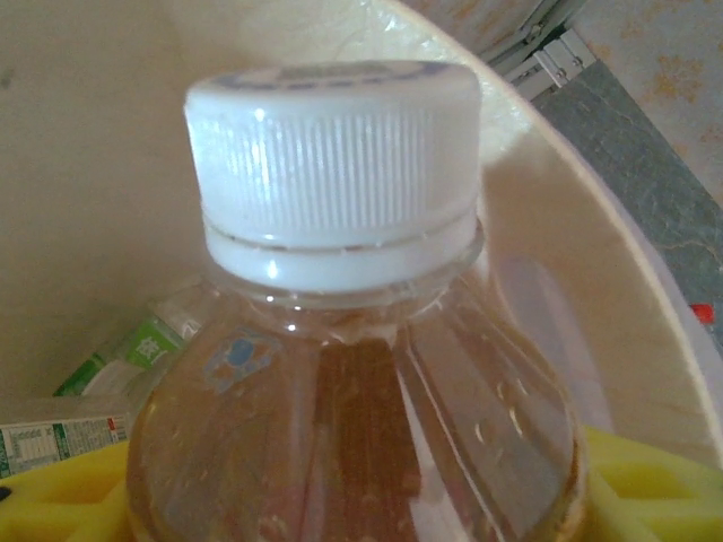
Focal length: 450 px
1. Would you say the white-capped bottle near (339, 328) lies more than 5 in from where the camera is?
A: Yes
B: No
B
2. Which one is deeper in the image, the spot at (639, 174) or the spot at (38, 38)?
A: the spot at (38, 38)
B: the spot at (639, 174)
B
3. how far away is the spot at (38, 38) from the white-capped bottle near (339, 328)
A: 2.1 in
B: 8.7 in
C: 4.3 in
C
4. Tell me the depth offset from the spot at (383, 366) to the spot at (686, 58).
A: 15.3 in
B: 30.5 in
A
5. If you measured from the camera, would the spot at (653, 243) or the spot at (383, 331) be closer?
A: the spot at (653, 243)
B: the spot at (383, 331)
B
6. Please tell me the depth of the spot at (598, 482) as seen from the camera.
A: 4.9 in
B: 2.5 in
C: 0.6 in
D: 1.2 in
B
